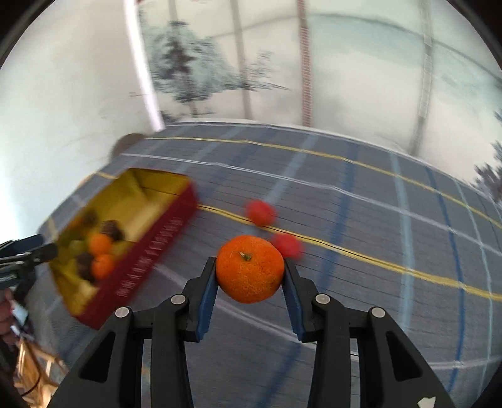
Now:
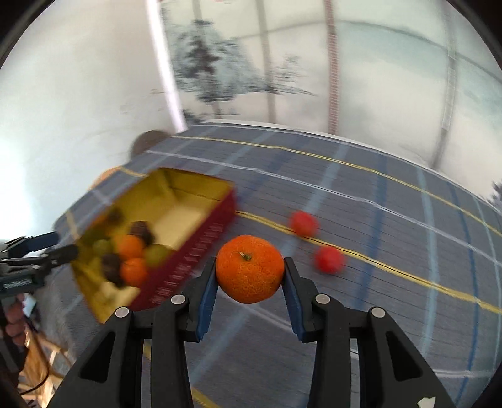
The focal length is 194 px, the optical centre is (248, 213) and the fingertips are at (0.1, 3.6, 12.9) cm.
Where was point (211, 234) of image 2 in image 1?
[171, 228]
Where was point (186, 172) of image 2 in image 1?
[155, 171]
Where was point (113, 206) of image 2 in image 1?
[87, 208]
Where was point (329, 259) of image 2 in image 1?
[286, 246]
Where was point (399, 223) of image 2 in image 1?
[368, 208]
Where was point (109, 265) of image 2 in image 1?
[83, 264]
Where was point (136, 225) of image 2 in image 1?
[107, 224]
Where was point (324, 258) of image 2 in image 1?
[281, 246]
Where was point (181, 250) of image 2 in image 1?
[140, 244]
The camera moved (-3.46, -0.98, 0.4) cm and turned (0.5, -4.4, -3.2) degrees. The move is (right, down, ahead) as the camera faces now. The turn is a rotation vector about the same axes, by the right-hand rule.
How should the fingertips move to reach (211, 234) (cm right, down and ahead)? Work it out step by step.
Match in image 1: (171, 228)
Lens distortion: too large to triangulate
Estimated depth ≈ 23.9 cm
Right of the camera ≈ -4.7 cm
Down from the camera ≈ 2.7 cm
Offset = (right, down, depth) - fingertips = (-4.7, 2.7, 23.9) - (0.1, 3.6, 12.9) = (-4.8, -0.9, 11.0) cm
Between the fingers? no
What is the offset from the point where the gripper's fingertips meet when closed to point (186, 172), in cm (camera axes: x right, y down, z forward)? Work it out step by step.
Match in image 1: (155, 171)
Lens distortion: too large to triangulate
Estimated depth ≈ 29.9 cm
Right of the camera ≈ -10.2 cm
Down from the camera ≈ -6.6 cm
Offset = (right, down, depth) - fingertips = (-10.2, -6.6, 29.9) - (0.1, 3.6, 12.9) = (-10.3, -10.2, 17.0) cm
Between the fingers? no
